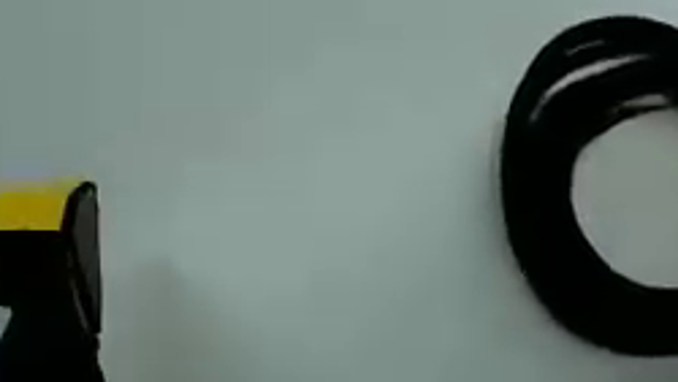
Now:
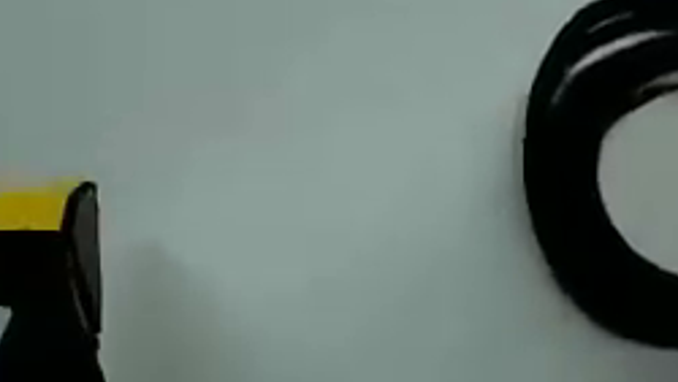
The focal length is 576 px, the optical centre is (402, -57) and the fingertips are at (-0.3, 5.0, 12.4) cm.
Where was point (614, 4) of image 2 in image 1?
[589, 30]
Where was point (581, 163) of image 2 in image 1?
[556, 182]
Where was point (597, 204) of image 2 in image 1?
[572, 221]
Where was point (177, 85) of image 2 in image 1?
[170, 98]
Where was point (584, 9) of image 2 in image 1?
[561, 35]
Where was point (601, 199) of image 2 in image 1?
[575, 216]
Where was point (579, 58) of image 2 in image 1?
[555, 80]
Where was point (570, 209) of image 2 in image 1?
[546, 226]
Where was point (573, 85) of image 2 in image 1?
[549, 106]
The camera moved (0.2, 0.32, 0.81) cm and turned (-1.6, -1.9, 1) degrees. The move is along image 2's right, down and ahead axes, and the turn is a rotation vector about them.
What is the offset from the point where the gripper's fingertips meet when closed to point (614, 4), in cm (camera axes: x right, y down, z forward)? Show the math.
Same point in image 1: (589, 30)
Lens distortion: small
With the camera's turn undone = (589, 30) rotated by (1.6, 1.9, -1) degrees = (611, 11)
Parallax in y = 11 − 4 = 7 px, too small to triangulate
Depth ≈ 17.8 cm
Right of the camera ≈ 6.9 cm
Down from the camera ≈ 2.0 cm
Offset = (right, down, depth) − fingertips = (6.9, 2.0, 17.8) − (-0.3, 5.0, 12.4) = (7.2, -3.0, 5.4) cm
Between the fingers? no
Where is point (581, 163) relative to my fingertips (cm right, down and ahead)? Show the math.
Same point in image 1: (556, 182)
Lens distortion: too large to triangulate
Depth ≈ 14.3 cm
Right of the camera ≈ 4.9 cm
Down from the camera ≈ 6.0 cm
Offset = (right, down, depth) − fingertips = (4.9, 6.0, 14.3) − (-0.3, 5.0, 12.4) = (5.2, 1.0, 1.9) cm
Between the fingers? no
